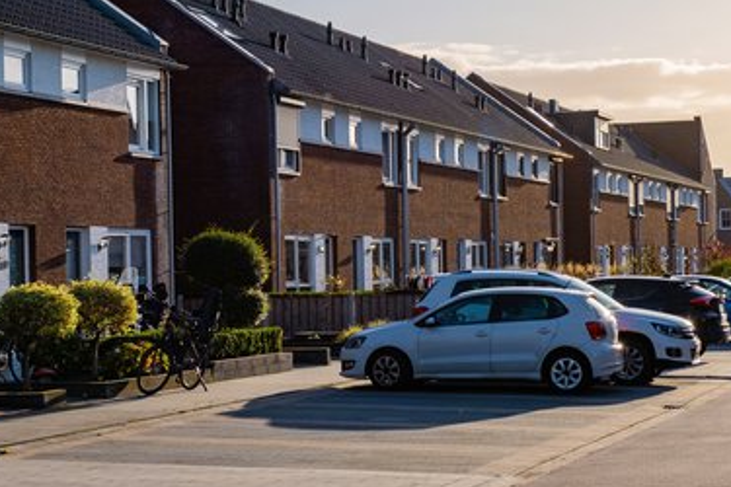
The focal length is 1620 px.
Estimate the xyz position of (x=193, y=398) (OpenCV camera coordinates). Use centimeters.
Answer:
(-224, 202, 2117)

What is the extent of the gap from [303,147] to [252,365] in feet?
43.9

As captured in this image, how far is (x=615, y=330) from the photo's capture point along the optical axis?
22.0 meters

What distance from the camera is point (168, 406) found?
20053 millimetres

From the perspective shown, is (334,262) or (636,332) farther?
(334,262)

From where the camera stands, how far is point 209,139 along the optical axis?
37.3m

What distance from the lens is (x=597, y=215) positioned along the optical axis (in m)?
65.6

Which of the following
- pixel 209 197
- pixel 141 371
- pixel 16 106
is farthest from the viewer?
pixel 209 197

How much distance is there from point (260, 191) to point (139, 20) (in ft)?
17.5

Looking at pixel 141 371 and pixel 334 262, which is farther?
pixel 334 262

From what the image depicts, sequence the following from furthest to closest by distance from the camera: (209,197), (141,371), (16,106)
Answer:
(209,197), (16,106), (141,371)

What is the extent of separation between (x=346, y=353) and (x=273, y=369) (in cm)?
357

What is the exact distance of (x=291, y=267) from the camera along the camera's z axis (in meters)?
37.8

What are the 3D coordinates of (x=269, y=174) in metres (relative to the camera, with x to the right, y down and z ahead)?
(-2.16, -1.56, 36.54)

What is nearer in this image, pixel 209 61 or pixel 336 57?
pixel 209 61

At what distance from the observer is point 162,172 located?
1241 inches

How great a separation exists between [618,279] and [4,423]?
50.4 ft

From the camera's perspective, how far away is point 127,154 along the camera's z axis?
30.0m

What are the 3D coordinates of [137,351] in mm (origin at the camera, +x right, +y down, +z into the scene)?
(-3111, 1476, 22064)

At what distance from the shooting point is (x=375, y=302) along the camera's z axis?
33797mm

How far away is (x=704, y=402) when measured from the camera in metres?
21.0

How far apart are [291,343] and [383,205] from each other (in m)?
11.9

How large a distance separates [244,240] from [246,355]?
394 cm
